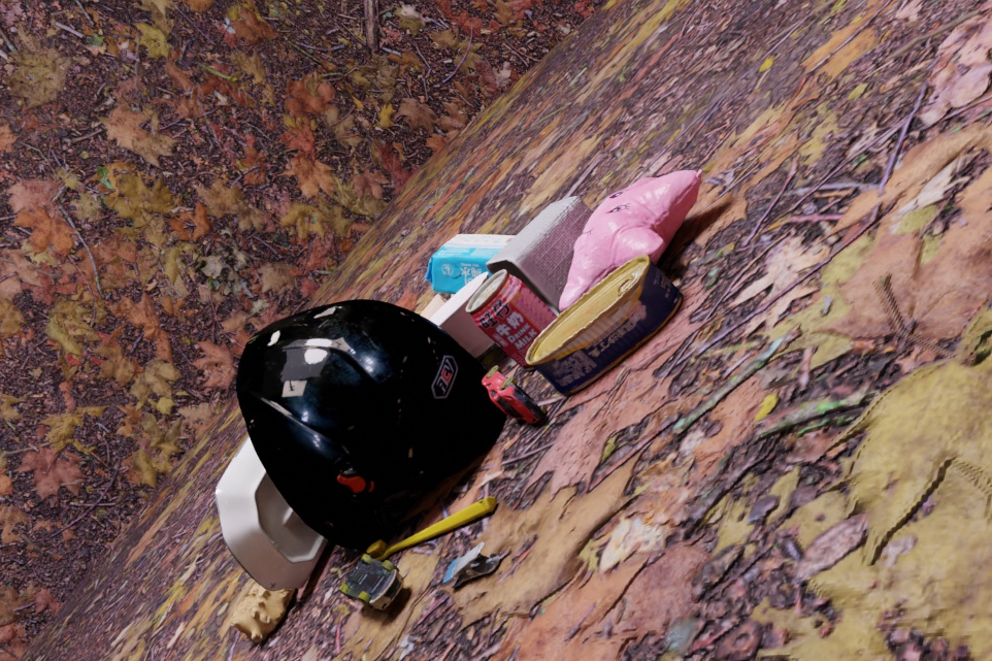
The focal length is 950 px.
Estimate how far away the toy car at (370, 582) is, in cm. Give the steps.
Endpoints: (389, 561), (361, 602)
Real size ≈ 4.5 cm
Apparent size = sqrt((389 - 361)^2 + (602 - 561)^2) = 50 px
Distance from the camera = focal length * real size / apparent size = 950 * 4.5 / 50 = 85.5 cm
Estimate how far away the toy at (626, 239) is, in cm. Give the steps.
Endpoints: (560, 310), (700, 172)
Real size ≈ 19.8 cm
Apparent size = sqrt((700 - 560)^2 + (310 - 172)^2) = 197 px
Distance from the camera = focal length * real size / apparent size = 950 * 19.8 / 197 = 95.5 cm
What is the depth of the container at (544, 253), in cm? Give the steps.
Endpoints: (577, 195), (524, 283)
Real size ≈ 11.7 cm
Apparent size = sqrt((577 - 524)^2 + (283 - 195)^2) = 103 px
Distance from the camera = focal length * real size / apparent size = 950 * 11.7 / 103 = 107.9 cm
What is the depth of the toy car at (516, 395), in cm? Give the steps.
Endpoints: (485, 373), (541, 424)
Real size ≈ 7.2 cm
Apparent size = sqrt((541 - 485)^2 + (424 - 373)^2) = 76 px
Distance from the camera = focal length * real size / apparent size = 950 * 7.2 / 76 = 90.0 cm
